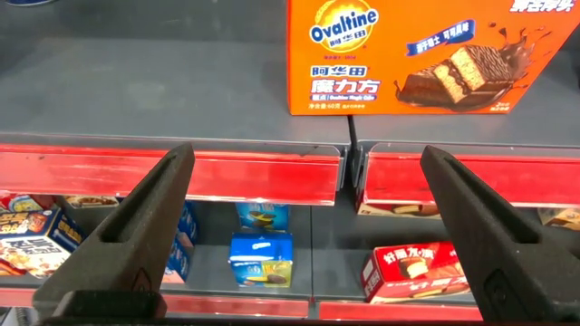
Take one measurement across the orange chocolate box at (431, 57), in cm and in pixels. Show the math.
Physical size ~ 17.3 cm
Edges: (287, 57), (552, 57)
Size in the image = 552 - 287 = 265 px
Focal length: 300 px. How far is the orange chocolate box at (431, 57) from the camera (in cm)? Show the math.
Distance = focal length * physical size / size in the image = 300 * 17.3 / 265 = 19.6 cm
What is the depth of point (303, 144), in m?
0.213
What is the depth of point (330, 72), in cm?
20.2
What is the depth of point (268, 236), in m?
0.474
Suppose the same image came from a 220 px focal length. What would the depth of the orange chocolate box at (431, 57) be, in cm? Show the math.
Distance = focal length * physical size / size in the image = 220 * 17.3 / 265 = 14.4 cm
